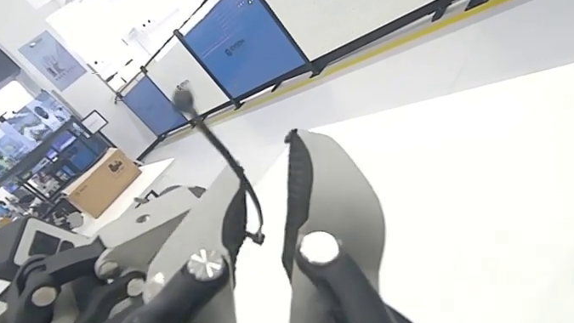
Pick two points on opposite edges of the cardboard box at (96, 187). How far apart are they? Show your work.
Real size ≈ 29.6 cm
Opposite edges: (77, 207), (127, 157)
Apparent size = √((127 − 77)² + (207 − 157)²) = 71 px
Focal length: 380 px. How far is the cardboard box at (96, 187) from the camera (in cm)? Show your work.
Depth = focal length × real size / apparent size = 380 × 29.6 / 71 = 158.4 cm
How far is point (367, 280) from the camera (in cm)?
8.2
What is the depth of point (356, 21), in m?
2.618
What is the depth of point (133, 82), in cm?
465.9
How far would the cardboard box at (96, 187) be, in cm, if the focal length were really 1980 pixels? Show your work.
Depth = focal length × real size / apparent size = 1980 × 29.6 / 71 = 825.5 cm
